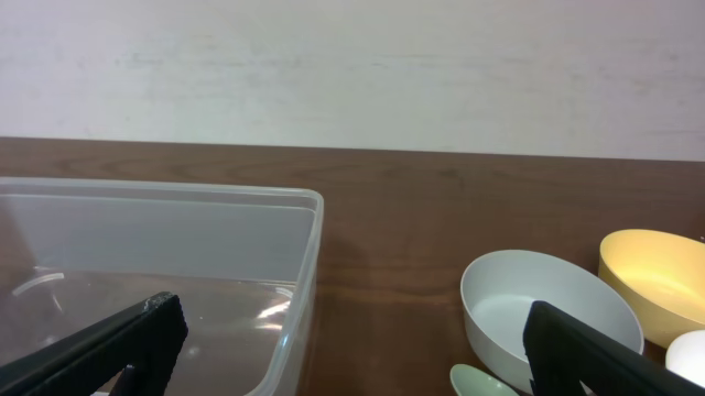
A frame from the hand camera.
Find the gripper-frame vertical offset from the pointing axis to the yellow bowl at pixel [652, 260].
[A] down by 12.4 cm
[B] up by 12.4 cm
[A] down by 12.4 cm
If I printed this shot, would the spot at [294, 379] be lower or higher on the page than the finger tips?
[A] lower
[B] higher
[A] lower
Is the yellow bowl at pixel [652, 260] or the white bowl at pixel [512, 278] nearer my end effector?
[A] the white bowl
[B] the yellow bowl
[A] the white bowl
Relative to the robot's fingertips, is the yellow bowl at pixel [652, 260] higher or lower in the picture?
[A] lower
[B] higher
[B] higher
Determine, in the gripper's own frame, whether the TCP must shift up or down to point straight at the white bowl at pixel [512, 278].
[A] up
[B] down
[B] down
